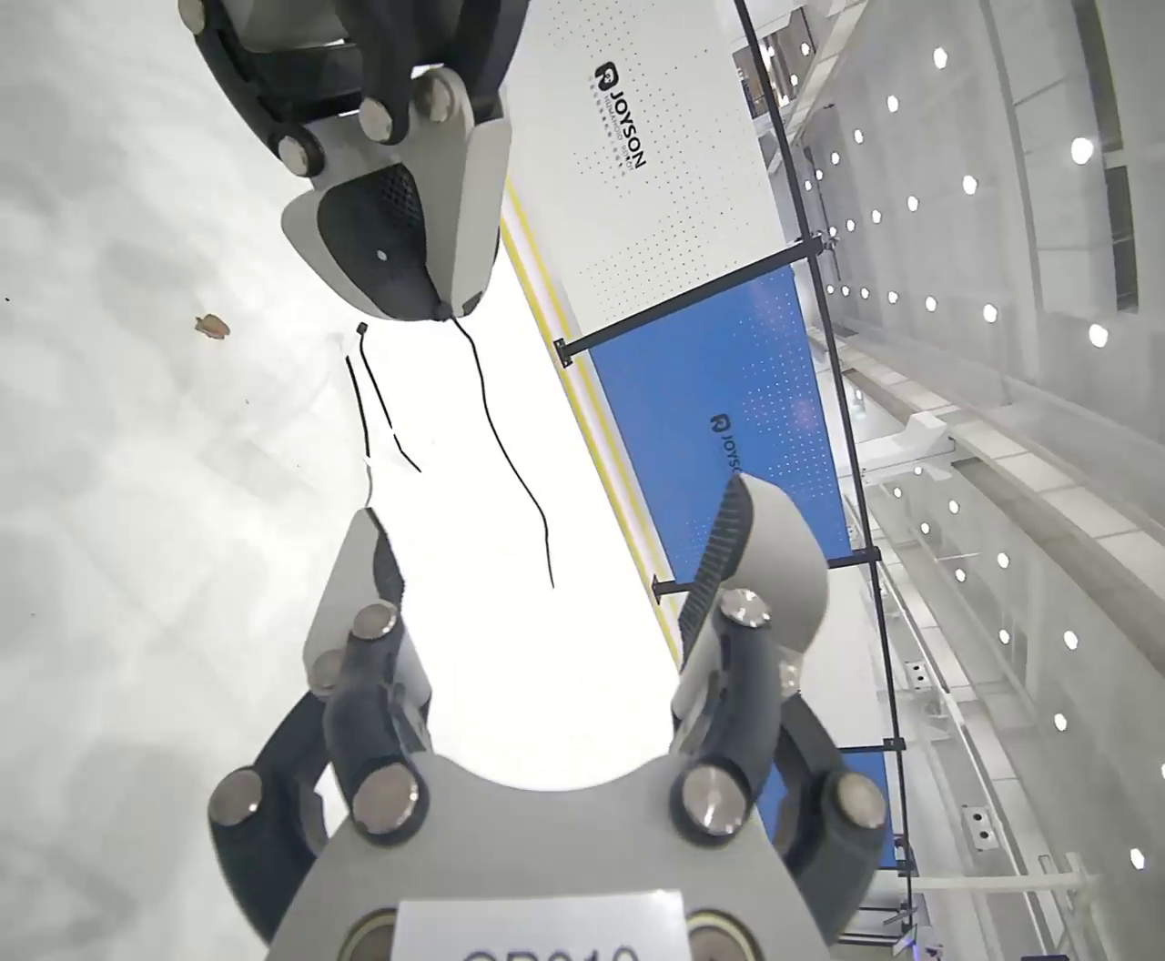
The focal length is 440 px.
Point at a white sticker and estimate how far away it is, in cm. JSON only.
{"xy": [644, 925], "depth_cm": 4.8}
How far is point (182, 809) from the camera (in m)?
0.146
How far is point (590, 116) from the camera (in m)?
1.627
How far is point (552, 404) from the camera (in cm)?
47.1
